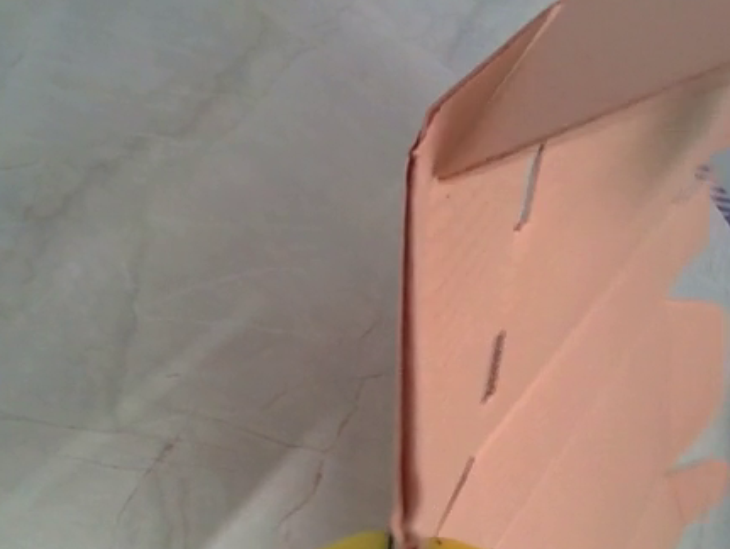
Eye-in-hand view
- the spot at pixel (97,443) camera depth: 19.6 centimetres
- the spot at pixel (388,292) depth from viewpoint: 28.9 centimetres
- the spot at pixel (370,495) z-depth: 24.0 centimetres
